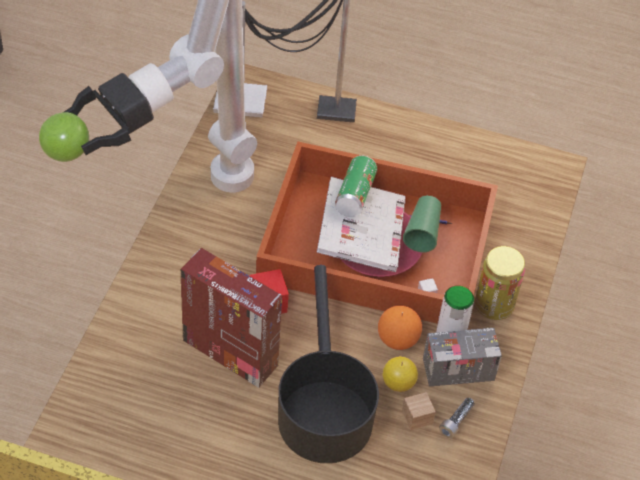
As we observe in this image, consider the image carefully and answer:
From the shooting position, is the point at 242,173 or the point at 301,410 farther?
the point at 242,173

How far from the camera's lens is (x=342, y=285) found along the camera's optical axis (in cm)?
253.3

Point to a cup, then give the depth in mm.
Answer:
(423, 225), 2574 mm

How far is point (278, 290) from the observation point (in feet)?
8.218

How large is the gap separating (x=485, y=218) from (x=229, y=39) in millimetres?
598

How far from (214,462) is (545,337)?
4.237ft

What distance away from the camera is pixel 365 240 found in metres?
2.566

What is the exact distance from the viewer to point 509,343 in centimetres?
253.2

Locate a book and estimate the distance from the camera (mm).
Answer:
[364, 229], 2589 mm

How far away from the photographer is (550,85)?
3955mm

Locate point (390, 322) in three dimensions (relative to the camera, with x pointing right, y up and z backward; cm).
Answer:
(12.5, -14.7, -246.3)

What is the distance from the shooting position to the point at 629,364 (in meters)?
3.361

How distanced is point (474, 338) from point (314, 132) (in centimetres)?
62.9

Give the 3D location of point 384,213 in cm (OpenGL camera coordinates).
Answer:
(12.3, 5.1, -264.0)

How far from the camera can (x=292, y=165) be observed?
2.675 metres

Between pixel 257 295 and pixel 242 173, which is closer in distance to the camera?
pixel 257 295

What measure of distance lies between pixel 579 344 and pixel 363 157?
3.296 feet

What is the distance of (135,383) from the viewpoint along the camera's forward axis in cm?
243.3

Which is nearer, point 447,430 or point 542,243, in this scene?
point 447,430
